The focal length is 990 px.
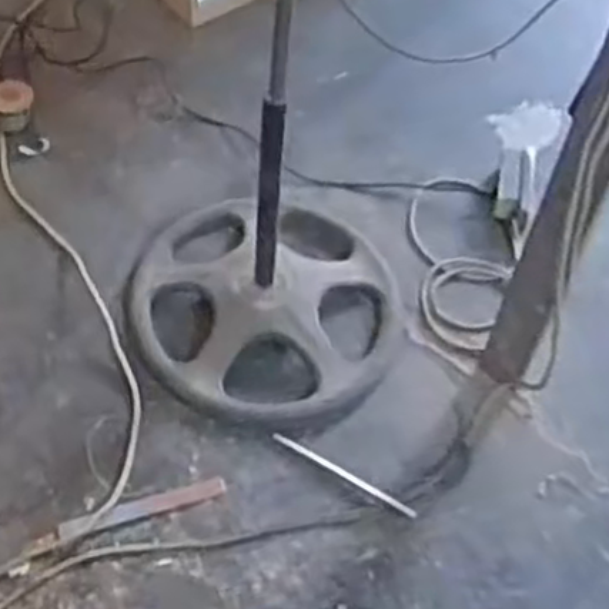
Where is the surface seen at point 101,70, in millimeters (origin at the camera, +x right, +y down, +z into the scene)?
(-436, -506, 2079)

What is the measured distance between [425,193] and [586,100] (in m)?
0.747

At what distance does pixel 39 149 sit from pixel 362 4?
802 millimetres

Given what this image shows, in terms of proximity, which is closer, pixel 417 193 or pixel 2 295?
pixel 2 295

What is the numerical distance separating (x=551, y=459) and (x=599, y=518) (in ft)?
0.332

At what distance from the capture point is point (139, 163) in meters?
2.088

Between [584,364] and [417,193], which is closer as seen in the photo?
[584,364]

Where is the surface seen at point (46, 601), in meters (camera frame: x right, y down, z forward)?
(-0.382, 0.432, 1.495)

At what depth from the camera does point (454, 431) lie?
165.4 centimetres

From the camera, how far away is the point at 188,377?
5.600ft

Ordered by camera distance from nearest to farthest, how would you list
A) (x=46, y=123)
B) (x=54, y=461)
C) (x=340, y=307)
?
(x=54, y=461) → (x=340, y=307) → (x=46, y=123)

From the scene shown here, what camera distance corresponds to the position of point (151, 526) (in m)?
1.564

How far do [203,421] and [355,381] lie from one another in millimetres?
275

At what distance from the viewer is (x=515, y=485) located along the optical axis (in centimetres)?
167.2

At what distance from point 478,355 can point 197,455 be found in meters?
0.495

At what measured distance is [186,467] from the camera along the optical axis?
162.1 centimetres

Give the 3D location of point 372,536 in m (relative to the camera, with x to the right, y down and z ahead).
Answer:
(0.094, 0.344, 1.614)

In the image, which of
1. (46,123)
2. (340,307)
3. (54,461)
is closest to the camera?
(54,461)

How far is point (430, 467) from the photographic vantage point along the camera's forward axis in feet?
5.459

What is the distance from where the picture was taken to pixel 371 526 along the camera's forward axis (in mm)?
1618

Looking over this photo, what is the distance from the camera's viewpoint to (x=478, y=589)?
1.529 meters

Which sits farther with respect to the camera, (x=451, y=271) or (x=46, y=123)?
(x=46, y=123)

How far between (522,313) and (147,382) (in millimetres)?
611
